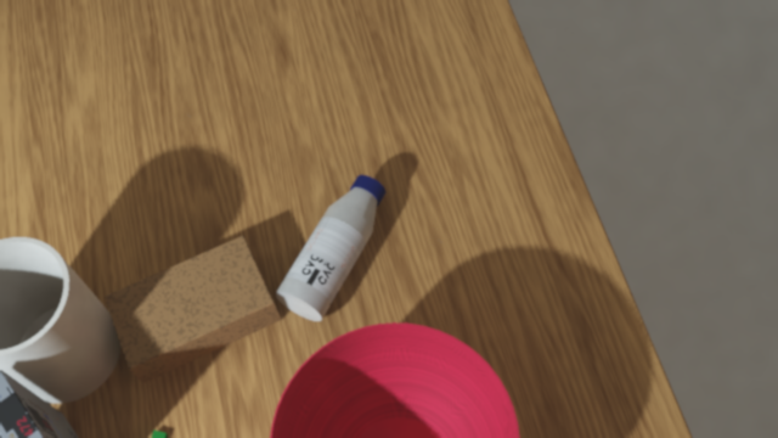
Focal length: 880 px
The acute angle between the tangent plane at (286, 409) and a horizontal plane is 85 deg.
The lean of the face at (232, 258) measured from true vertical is 90 deg.
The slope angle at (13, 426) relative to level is 0 deg.
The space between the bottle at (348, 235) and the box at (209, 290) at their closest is 0.4 centimeters.
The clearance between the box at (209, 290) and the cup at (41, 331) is 0.3 centimeters.
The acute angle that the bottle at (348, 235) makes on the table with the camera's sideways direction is 63 deg.
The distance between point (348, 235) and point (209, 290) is 12.6 centimeters.
